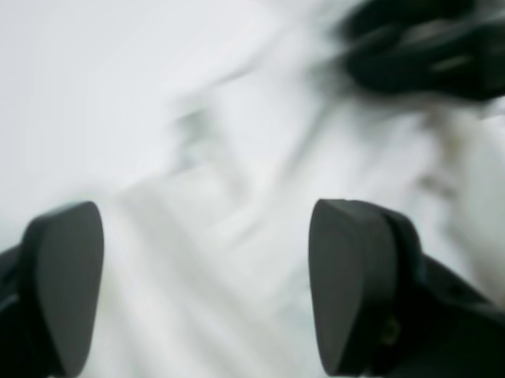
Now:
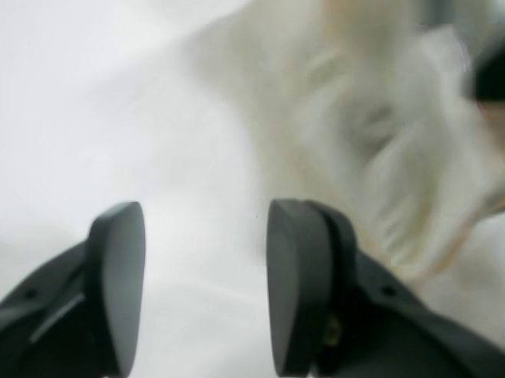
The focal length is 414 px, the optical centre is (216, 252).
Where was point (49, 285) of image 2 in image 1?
on the gripper
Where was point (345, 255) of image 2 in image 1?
on the gripper
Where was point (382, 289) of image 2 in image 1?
on the gripper
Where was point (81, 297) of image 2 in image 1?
on the gripper
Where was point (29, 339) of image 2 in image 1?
on the gripper
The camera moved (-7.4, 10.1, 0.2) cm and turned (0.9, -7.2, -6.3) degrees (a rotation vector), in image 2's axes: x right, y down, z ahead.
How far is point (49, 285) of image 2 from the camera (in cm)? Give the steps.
Match in image 1: it moves with the camera, so can't triangulate
Estimated depth ~ 8.4 cm
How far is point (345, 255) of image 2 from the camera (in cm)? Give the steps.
Match in image 1: it moves with the camera, so can't triangulate
Estimated depth ~ 8.7 cm
